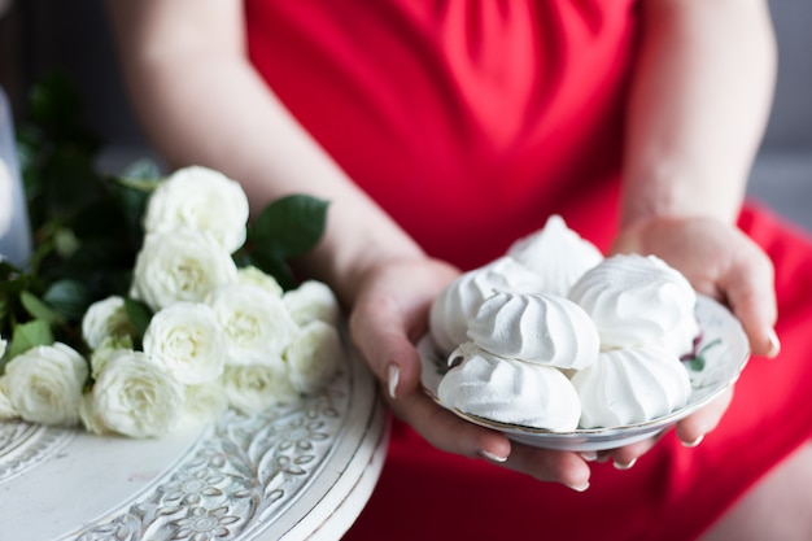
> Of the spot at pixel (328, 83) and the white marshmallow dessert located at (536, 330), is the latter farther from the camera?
No
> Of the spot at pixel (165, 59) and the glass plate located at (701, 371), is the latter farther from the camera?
No
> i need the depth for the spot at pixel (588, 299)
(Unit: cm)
Roughly 73.2 centimeters.
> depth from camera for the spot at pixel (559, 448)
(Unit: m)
I'd estimate 0.719 meters.
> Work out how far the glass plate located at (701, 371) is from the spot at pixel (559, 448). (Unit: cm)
About 8.9 centimeters.
